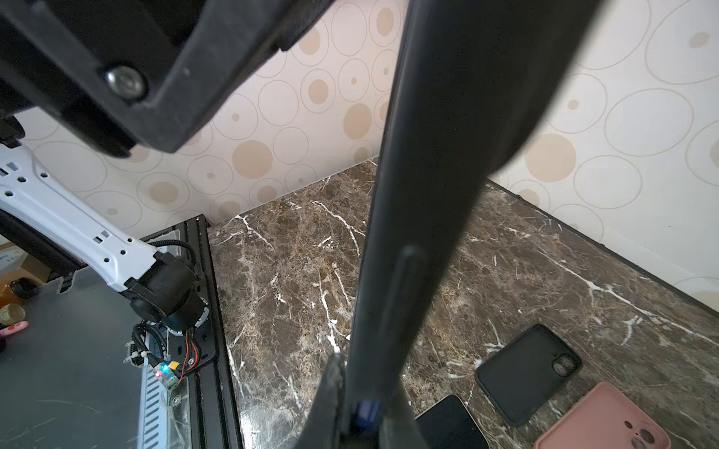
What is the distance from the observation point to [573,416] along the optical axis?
1.082 ft

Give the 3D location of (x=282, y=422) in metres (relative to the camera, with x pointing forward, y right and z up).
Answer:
(0.356, -0.109, -0.267)

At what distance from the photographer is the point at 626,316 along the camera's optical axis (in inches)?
16.23

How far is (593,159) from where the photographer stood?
1.645 ft

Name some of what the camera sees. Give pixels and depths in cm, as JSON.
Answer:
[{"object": "pink case", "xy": [601, 417], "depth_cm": 32.6}, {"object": "bare handset", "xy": [451, 422], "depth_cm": 33.3}, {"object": "loose black case", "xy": [527, 375], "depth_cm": 36.6}]

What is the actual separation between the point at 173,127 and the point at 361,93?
76.8 cm

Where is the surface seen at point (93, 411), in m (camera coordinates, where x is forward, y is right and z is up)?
(0.385, -0.408, -0.271)

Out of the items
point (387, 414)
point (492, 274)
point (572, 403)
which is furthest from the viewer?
point (492, 274)

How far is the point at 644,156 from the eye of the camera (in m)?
0.438

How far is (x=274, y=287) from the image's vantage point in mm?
513

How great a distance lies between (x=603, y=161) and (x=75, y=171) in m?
1.069

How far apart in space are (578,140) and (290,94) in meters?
0.660

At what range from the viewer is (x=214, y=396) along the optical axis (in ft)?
1.268

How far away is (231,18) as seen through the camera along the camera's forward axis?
1.79 inches

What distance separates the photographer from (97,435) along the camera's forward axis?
36.3 centimetres

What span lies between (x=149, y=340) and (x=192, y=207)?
0.335m

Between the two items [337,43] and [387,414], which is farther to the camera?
[337,43]

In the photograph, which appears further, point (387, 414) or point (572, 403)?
point (572, 403)
